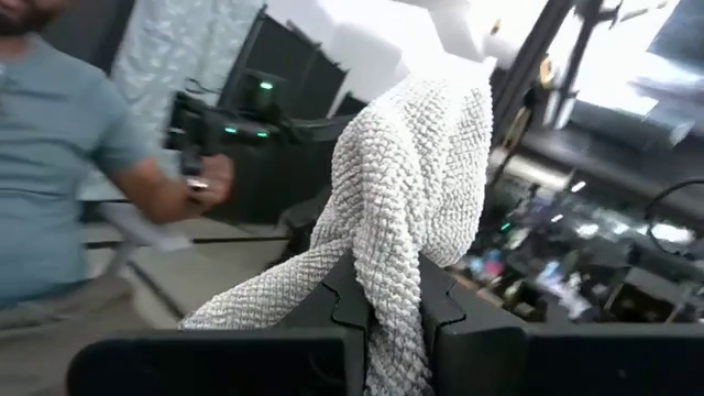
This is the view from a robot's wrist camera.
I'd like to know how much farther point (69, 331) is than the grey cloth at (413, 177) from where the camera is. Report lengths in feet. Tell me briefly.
Point (69, 331) is 1.6 ft farther back.
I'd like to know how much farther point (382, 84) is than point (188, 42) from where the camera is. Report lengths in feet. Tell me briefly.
Point (382, 84) is 4.4 ft farther back.
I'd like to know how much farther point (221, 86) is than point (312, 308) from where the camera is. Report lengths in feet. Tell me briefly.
Point (221, 86) is 8.2 ft farther back.
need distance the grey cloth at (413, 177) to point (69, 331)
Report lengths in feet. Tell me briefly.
2.3 ft or so.
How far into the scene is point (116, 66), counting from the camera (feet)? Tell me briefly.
Roughly 6.5 ft from the viewpoint.
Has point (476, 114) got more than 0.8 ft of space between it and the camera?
No
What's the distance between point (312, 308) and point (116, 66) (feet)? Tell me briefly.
8.0 ft or so.
